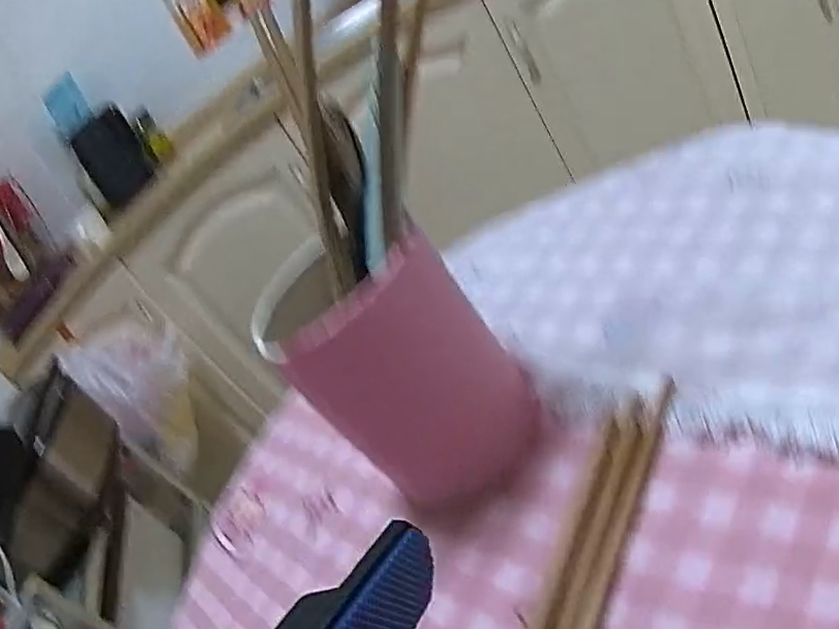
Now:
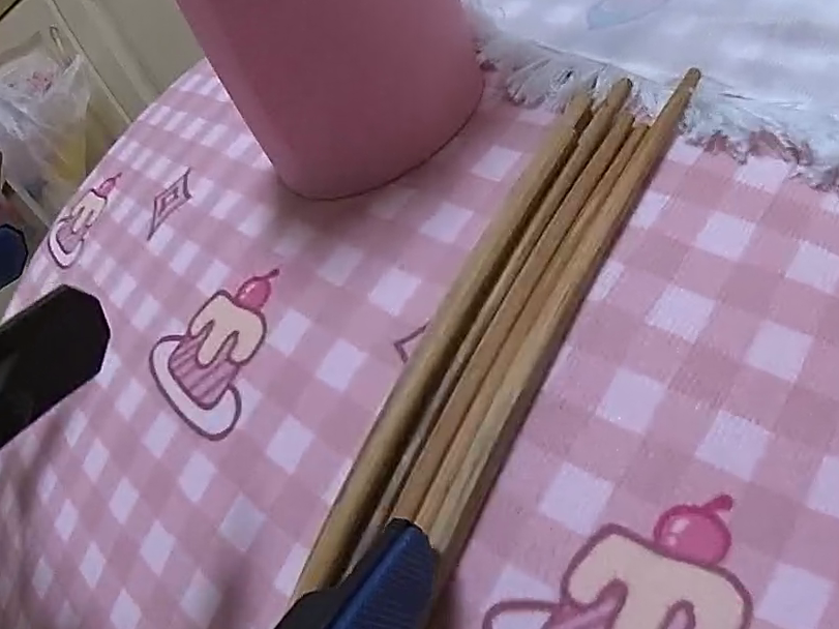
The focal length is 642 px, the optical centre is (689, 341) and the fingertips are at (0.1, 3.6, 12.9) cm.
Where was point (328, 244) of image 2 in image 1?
[455, 545]
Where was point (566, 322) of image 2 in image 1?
[621, 587]
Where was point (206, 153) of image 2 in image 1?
[341, 470]
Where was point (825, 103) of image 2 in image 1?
[779, 384]
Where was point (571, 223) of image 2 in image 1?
[611, 515]
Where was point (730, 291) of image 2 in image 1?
[724, 548]
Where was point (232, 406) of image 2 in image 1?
out of view
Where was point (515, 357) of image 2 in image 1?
[586, 612]
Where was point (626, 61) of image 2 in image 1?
[634, 373]
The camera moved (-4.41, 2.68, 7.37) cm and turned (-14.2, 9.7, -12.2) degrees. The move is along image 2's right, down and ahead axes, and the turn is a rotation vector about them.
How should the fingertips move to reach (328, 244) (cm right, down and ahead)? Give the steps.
In image 1: (455, 545)
Lens distortion: too large to triangulate
Estimated depth: about 16.5 cm
Right of the camera: about -10.6 cm
Down from the camera: about -2.8 cm
Offset = (right, down, depth) - fingertips = (-10.6, -2.8, 16.5) - (0.1, 3.6, 12.9) = (-10.7, -6.4, 3.6) cm
Would the fingertips close on that exact spot? no
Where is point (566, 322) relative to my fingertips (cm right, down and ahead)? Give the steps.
In image 1: (621, 587)
Lens distortion: too large to triangulate
Estimated depth: about 14.5 cm
Right of the camera = (x - centre x) * depth / focal length = (566 - 689) * 14.5 / 642 = -2.8 cm
Down from the camera = (y - centre y) * depth / focal length = (322 - 341) * 14.5 / 642 = -0.4 cm
Offset = (right, down, depth) - fingertips = (-2.8, -0.4, 14.5) - (0.1, 3.6, 12.9) = (-2.9, -4.0, 1.6) cm
Would the fingertips close on that exact spot? no
